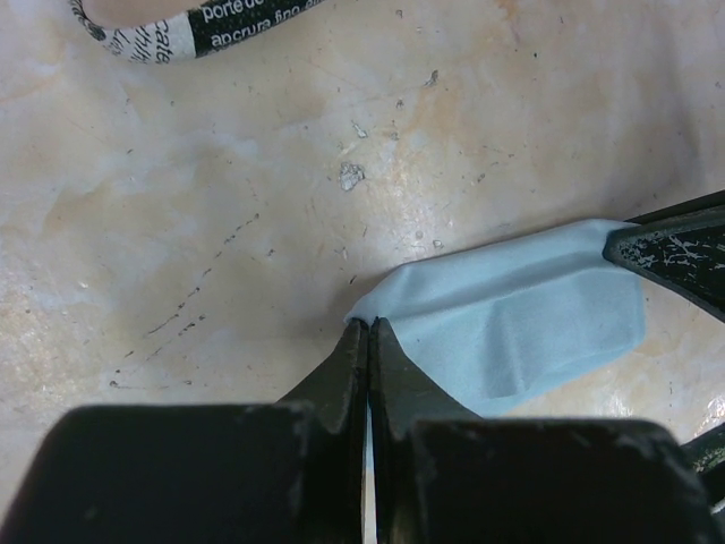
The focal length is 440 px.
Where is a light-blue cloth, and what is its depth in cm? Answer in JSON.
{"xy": [504, 322], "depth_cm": 16.6}
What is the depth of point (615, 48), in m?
0.167
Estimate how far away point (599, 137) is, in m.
0.170
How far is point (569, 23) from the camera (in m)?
0.160
